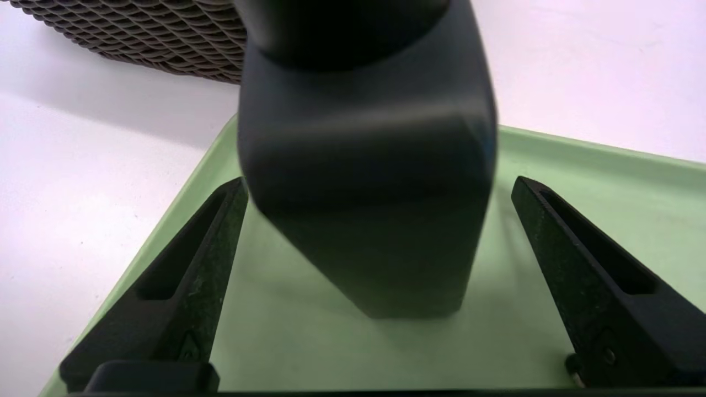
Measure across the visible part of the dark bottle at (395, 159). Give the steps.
Actual size ≈ 3.4 cm
Edge pixels: (239, 159), (496, 159)
Size in pixels = 496 − 239 = 257 px
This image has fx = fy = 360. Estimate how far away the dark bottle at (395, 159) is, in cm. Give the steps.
Distance from the camera = focal length × actual size ÷ size in pixels = 360 × 3.4 ÷ 257 = 4.8 cm
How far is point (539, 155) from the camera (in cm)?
14.8
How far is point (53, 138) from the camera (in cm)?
22.8
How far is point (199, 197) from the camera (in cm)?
17.2
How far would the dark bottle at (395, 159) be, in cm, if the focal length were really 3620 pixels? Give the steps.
Distance from the camera = focal length × actual size ÷ size in pixels = 3620 × 3.4 ÷ 257 = 47.9 cm
